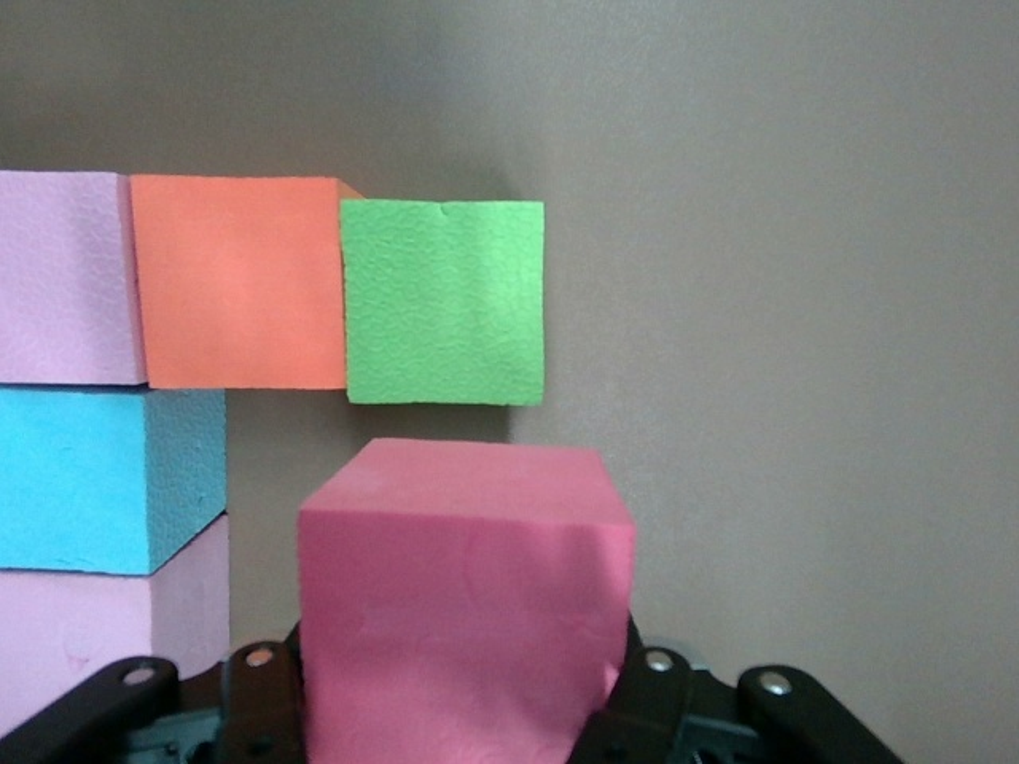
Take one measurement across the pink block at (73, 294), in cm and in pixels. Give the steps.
True span ~ 5.9 cm
Endpoints: (73, 172), (73, 384)
Apparent span = 384 - 172 = 212 px
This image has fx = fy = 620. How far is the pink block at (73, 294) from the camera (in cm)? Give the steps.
Distance from the camera = focal length * true span / apparent span = 620 * 5.9 / 212 = 17.3 cm
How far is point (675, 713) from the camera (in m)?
0.10
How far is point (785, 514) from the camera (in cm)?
25.9
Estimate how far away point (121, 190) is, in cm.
16.9
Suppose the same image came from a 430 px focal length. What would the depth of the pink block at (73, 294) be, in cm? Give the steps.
Distance from the camera = focal length * true span / apparent span = 430 * 5.9 / 212 = 12.0 cm
